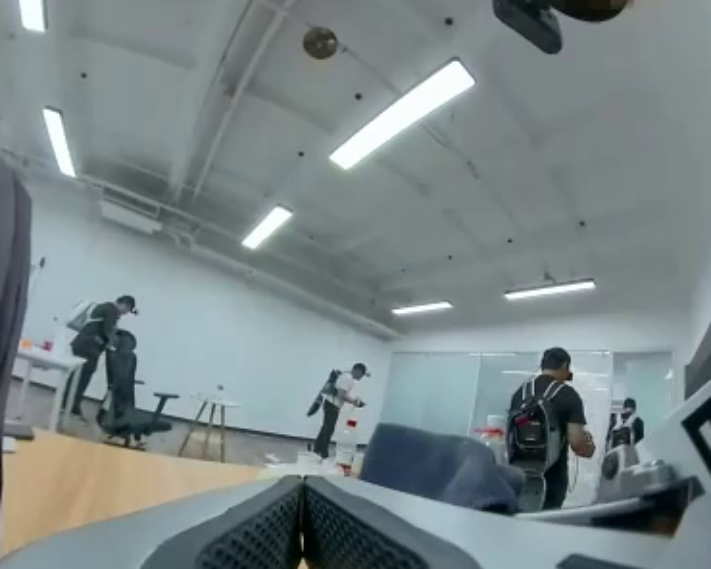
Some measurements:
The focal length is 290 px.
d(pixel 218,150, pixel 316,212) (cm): 164
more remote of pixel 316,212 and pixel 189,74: pixel 316,212
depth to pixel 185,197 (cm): 392
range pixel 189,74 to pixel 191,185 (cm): 185
